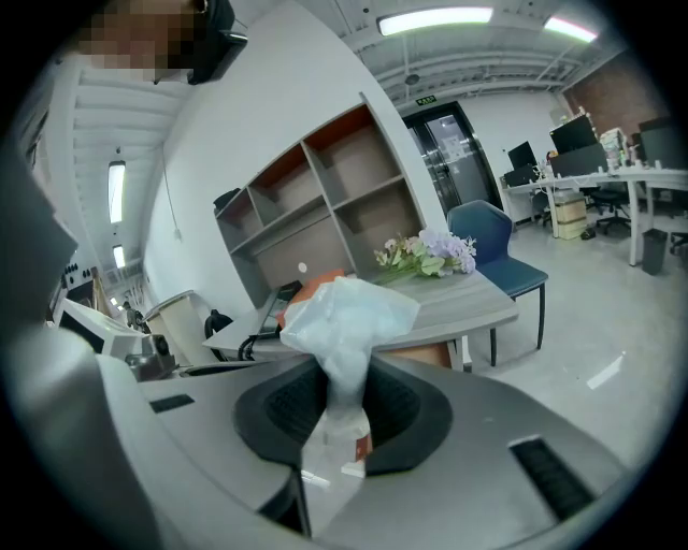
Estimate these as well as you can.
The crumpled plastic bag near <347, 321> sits 7cm from the camera.
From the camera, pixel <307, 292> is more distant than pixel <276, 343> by 9cm.
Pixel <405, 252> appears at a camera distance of 50cm.
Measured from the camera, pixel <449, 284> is 30cm away.
